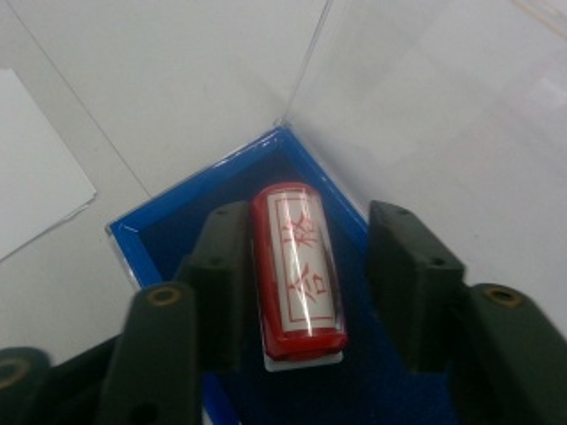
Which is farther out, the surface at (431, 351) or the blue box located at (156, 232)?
The blue box located at (156, 232)

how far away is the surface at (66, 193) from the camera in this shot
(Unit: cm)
~17.1 cm

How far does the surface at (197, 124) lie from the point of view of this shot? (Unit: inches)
~7.3 in

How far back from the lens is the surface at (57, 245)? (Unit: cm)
~16.2 cm

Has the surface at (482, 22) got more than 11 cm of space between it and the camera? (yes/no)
Yes

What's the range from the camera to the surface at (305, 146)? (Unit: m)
~0.158 m

